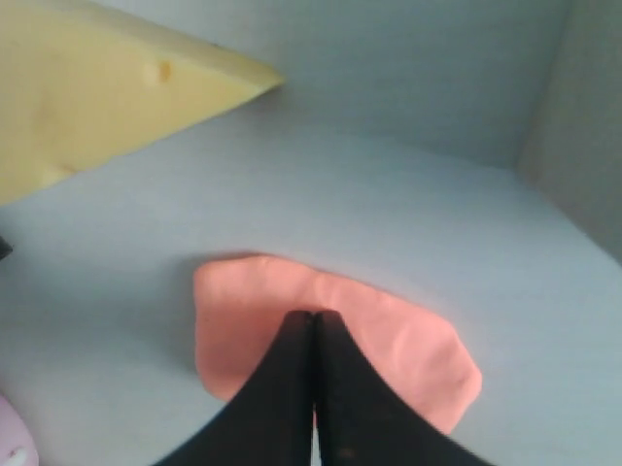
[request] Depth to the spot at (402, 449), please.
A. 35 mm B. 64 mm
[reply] B. 64 mm
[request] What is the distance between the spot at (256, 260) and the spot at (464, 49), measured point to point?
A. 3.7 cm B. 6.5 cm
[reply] B. 6.5 cm
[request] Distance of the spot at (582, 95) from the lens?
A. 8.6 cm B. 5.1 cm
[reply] A. 8.6 cm
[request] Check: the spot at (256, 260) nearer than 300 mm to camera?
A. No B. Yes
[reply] B. Yes
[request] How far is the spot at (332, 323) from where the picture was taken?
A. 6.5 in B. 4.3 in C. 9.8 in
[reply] B. 4.3 in
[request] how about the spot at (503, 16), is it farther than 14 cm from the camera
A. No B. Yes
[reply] A. No
